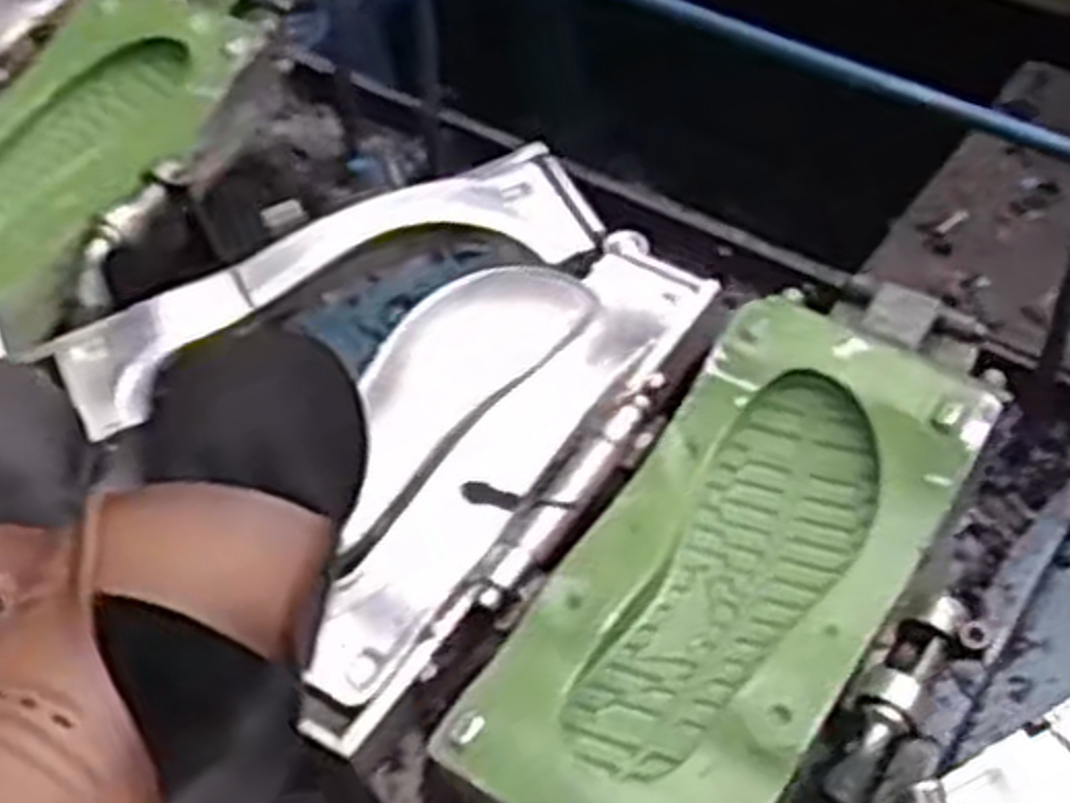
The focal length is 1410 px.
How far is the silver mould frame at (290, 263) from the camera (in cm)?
93.3
